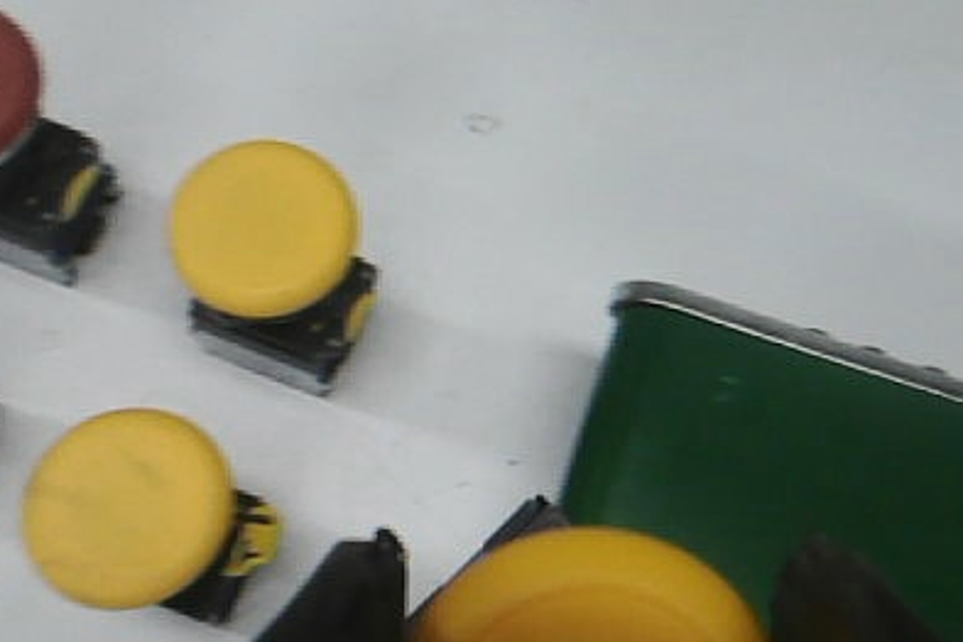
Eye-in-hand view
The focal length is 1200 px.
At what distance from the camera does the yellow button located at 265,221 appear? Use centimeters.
24.9 cm
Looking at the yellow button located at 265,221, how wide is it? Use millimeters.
37 mm
